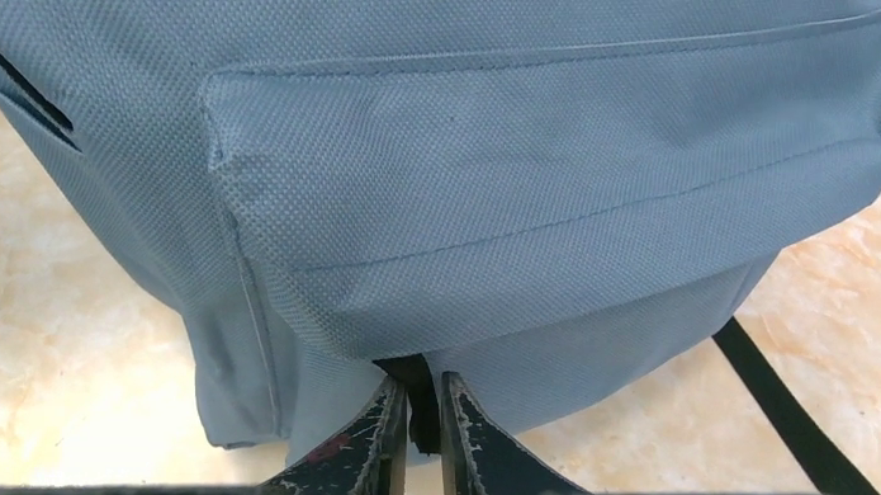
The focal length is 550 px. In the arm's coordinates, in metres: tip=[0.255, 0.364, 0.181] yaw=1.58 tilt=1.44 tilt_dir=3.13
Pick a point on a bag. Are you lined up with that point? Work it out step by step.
Bag: at (473, 191)
Going straight down, the gripper lands at: (425, 384)
Offset right in the image ≈ 0.004 m
Offset up in the image ≈ 0.025 m
Image right, in the arm's axes = (cos(yaw), sin(yaw)) = (cos(1.58), sin(1.58)) = (-0.009, 1.000)
Image up, in the arm's axes = (-sin(yaw), cos(yaw)) = (-1.000, -0.009)
Move = offset right * image right + offset up * image up = 0.004 * (-0.009, 1.000) + 0.025 * (-1.000, -0.009) = (-0.025, 0.004) m
New position = tip + move = (0.255, 0.364) + (-0.025, 0.004) = (0.230, 0.368) m
Distance to move = sqrt((-0.025)^2 + 0.004^2) = 0.025 m
Lined up (within 0.02 m)? 0.025 >= 0.02, so no
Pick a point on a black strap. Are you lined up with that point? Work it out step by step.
Black strap: at (805, 438)
Going straight down, the gripper lands at: (425, 384)
Offset right in the image ≈ 0.263 m
Offset up in the image ≈ 0.051 m (measured parallel to the ground, though from here the point appears below the landing spot)
Image right, in the arm's axes = (cos(yaw), sin(yaw)) = (cos(1.58), sin(1.58)) = (-0.009, 1.000)
Image up, in the arm's axes = (-sin(yaw), cos(yaw)) = (-1.000, -0.009)
Move = offset right * image right + offset up * image up = 0.263 * (-0.009, 1.000) + 0.051 * (-1.000, -0.009) = (-0.053, 0.263) m
New position = tip + move = (0.255, 0.364) + (-0.053, 0.263) = (0.202, 0.627) m
Distance to move = sqrt((-0.053)^2 + 0.263^2) = 0.268 m
Lined up (within 0.02 m)? 0.268 >= 0.02, so no
